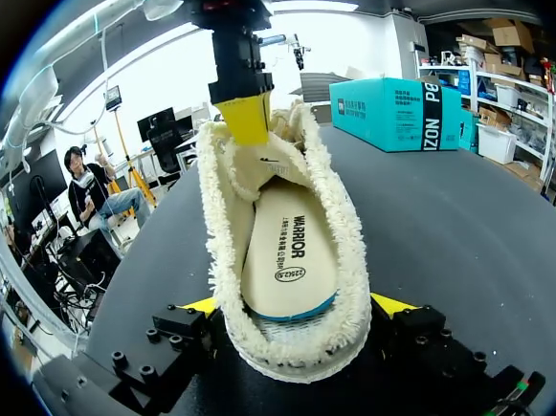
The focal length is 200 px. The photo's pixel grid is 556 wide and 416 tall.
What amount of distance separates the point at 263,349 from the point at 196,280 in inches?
4.20

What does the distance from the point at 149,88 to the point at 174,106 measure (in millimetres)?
648

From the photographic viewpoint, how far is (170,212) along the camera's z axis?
10.54 inches

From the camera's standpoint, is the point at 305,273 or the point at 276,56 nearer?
the point at 305,273

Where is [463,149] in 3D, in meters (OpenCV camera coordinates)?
(0.463, -0.161, 0.331)

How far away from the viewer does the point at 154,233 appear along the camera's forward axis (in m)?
0.226

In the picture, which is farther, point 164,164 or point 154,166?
point 154,166

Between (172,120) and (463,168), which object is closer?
(463,168)

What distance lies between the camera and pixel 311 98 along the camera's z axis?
242.5 centimetres

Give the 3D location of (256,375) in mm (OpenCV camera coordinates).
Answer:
(-14, 87, 78)

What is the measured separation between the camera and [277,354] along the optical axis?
0.189ft

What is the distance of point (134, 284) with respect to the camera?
5.93 inches

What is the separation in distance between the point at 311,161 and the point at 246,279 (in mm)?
72

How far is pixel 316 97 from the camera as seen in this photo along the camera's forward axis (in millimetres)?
2429

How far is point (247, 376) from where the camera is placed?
7.8 centimetres

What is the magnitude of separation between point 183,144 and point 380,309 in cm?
142.2

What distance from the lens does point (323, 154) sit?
10.8 centimetres
